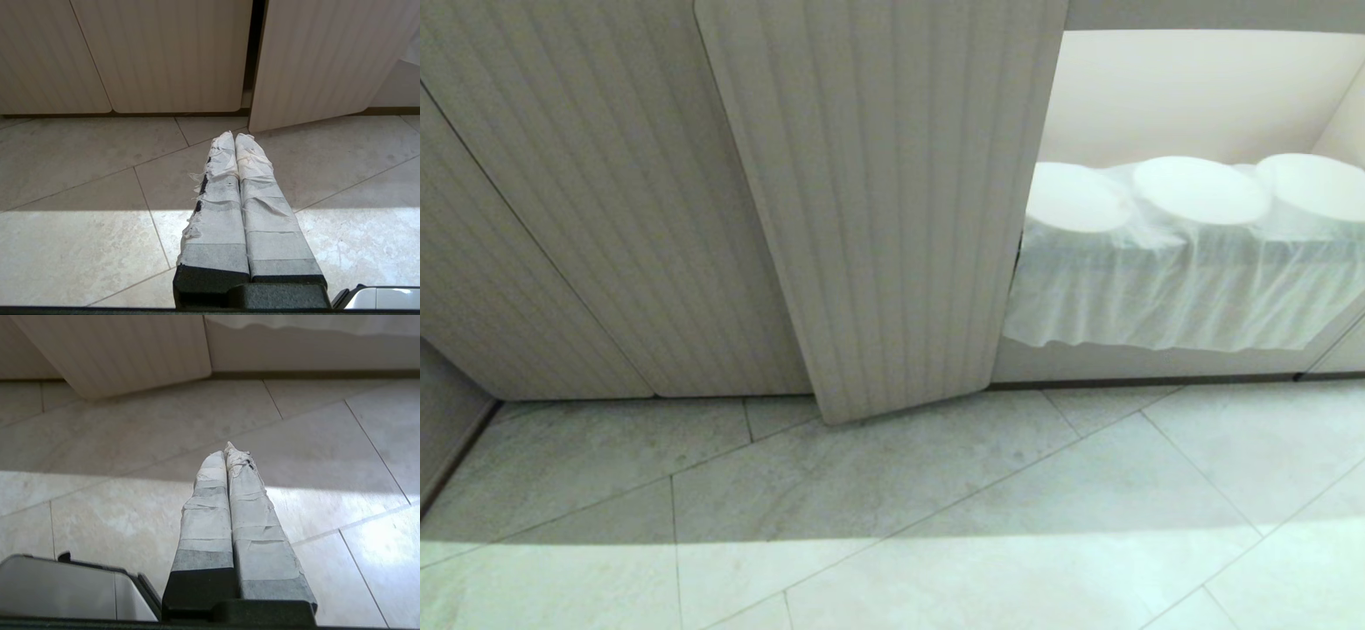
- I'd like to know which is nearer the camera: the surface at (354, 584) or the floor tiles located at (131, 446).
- the surface at (354, 584)
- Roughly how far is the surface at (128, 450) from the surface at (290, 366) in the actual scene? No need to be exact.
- 555mm
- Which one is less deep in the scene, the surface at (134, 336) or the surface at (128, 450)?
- the surface at (134, 336)
